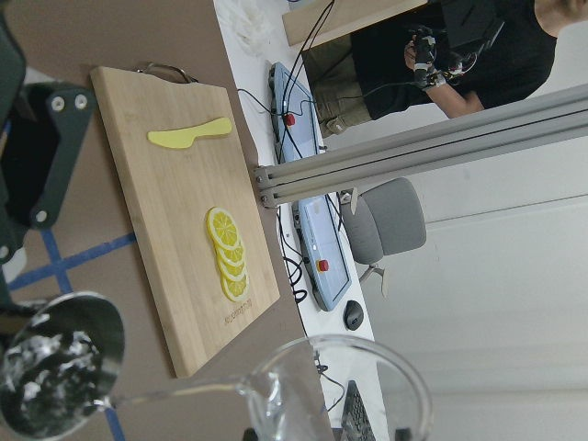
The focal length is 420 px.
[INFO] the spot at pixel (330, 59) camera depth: 1.53 m.
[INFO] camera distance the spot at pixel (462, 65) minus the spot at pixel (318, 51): -0.38 m.
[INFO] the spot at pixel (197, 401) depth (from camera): 0.48 m.
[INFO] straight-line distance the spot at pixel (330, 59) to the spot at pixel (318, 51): 0.05 m.
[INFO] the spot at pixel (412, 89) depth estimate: 1.54 m.
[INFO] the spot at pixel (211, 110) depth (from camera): 0.58 m.
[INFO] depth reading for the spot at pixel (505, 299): 2.46 m.
